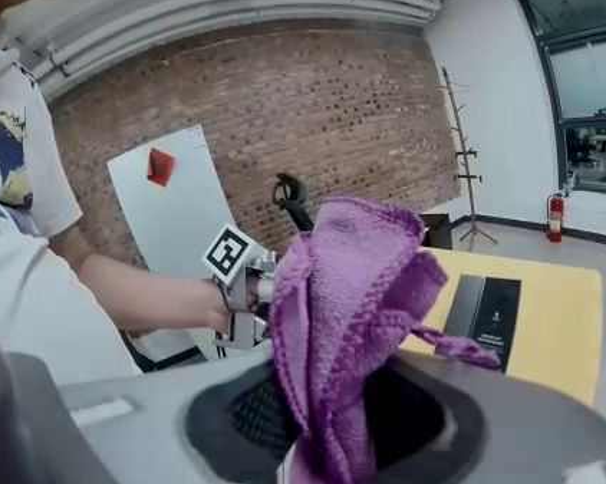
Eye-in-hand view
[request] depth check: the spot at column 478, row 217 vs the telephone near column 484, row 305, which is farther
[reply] The spot at column 478, row 217.
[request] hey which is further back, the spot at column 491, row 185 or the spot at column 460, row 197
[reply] The spot at column 460, row 197.
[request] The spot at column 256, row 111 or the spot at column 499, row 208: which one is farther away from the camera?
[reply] The spot at column 499, row 208.
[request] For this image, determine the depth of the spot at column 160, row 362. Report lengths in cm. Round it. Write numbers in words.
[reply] One hundred seventy-one centimetres.
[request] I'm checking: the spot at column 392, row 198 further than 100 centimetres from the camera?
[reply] Yep.
